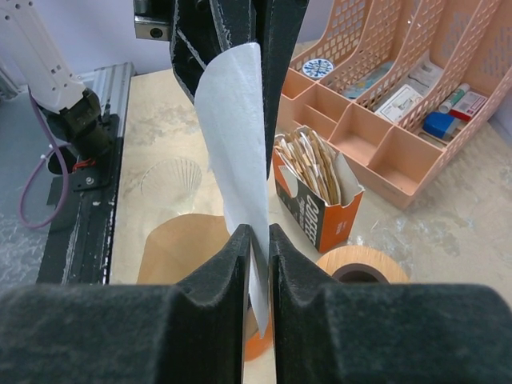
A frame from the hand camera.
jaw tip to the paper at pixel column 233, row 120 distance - 5.2 centimetres.
